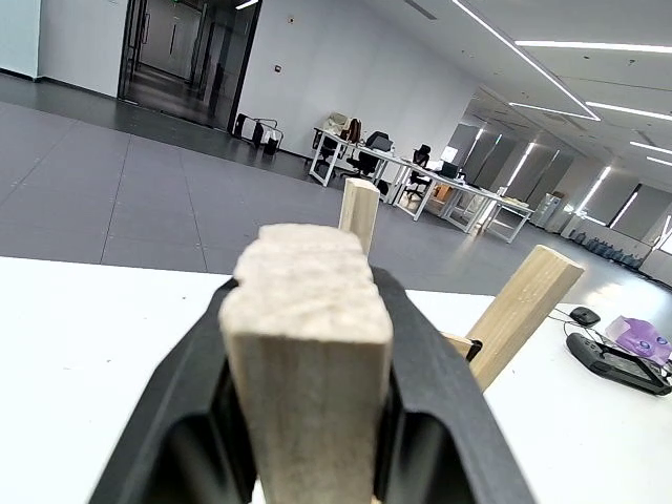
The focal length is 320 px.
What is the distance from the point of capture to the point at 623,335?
86.2cm

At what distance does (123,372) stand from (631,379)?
919mm

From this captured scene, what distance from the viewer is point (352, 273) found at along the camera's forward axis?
6.6cm

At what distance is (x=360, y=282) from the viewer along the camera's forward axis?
0.208 feet

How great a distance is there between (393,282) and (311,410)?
37 mm

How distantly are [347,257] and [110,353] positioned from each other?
12.91 inches

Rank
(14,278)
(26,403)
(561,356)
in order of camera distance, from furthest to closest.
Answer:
1. (561,356)
2. (14,278)
3. (26,403)

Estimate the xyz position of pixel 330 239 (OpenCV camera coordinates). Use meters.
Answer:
(-0.001, -0.007, 0.078)

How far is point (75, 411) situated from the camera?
0.813 ft

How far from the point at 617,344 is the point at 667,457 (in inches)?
17.99

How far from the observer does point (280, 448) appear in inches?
2.44

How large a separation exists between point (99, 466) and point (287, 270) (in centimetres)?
26.2

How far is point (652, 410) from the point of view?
2.017 feet

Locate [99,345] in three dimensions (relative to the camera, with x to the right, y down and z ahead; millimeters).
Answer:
(-226, 76, 305)

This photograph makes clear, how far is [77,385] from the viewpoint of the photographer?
26.5 cm

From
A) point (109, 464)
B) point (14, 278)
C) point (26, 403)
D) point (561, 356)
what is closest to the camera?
point (109, 464)

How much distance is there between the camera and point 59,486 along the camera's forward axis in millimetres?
203

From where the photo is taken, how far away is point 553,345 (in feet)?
2.38

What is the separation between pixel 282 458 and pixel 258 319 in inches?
1.23

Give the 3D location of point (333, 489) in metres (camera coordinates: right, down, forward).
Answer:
(0.000, 0.046, 0.066)

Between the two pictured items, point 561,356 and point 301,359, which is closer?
point 301,359

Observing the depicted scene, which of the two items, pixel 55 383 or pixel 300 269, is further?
pixel 55 383

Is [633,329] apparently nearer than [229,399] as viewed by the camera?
No
